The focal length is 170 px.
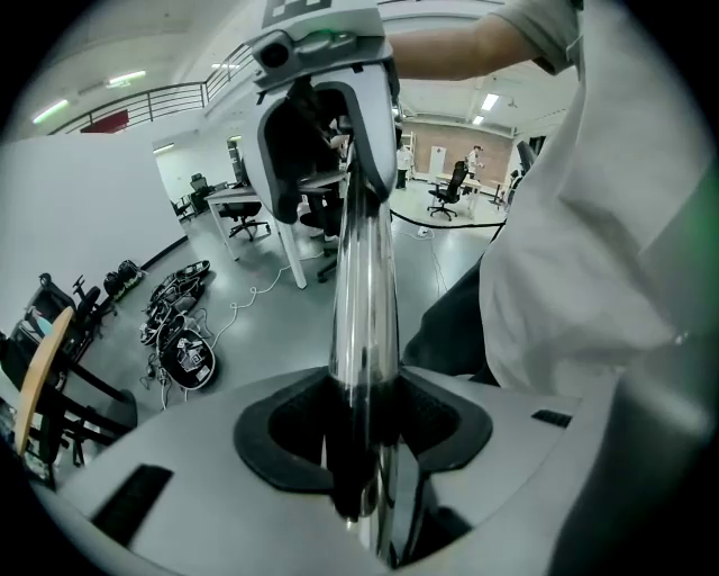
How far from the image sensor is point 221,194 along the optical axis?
1.159 m

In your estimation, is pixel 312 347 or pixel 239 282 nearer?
pixel 312 347

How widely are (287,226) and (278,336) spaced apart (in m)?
0.710

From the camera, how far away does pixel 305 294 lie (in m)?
1.301

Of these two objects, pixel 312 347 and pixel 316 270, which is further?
pixel 316 270

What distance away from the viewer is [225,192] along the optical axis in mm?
1169

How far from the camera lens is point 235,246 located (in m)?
1.986

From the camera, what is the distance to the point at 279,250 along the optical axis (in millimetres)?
1833

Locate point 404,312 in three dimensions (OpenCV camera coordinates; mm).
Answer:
(318, 193, 1147)

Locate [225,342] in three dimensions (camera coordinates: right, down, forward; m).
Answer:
(-0.924, 0.402, 0.963)

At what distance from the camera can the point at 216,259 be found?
1786 mm

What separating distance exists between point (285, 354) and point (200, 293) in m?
1.223

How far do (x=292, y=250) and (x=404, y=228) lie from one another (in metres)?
1.550

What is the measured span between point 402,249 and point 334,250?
0.719m

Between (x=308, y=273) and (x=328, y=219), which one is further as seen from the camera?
(x=308, y=273)

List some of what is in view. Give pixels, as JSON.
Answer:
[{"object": "wand", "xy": [366, 291]}]

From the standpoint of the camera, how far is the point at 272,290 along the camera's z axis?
1337 mm

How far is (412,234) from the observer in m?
2.008
